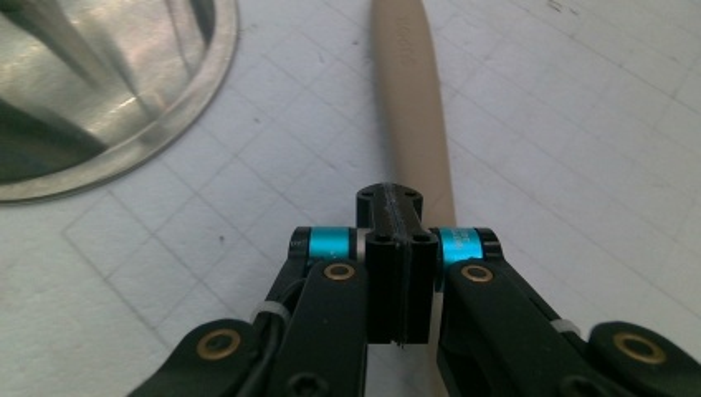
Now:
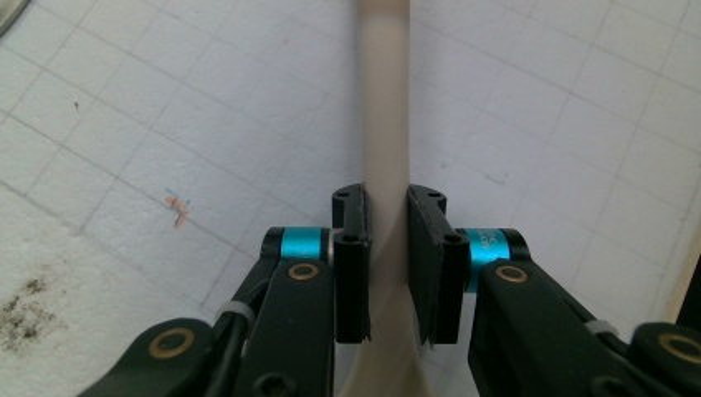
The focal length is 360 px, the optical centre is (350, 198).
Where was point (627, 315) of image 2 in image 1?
out of view
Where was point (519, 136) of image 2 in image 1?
hidden
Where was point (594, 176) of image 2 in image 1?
out of view
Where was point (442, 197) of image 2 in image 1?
on the gripper
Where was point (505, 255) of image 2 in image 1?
on the gripper
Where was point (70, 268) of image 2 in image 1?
out of view
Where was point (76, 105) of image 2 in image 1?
[221, 238]
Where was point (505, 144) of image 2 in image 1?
hidden
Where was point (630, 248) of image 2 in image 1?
out of view
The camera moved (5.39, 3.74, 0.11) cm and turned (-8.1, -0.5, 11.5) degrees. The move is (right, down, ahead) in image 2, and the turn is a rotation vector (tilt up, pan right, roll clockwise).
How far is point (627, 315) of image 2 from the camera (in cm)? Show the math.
In image 1: out of view, so can't triangulate
Estimated depth ≈ 10.7 cm
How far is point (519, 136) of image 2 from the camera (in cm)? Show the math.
In image 1: hidden, so can't triangulate
Estimated depth ≈ 11.8 cm
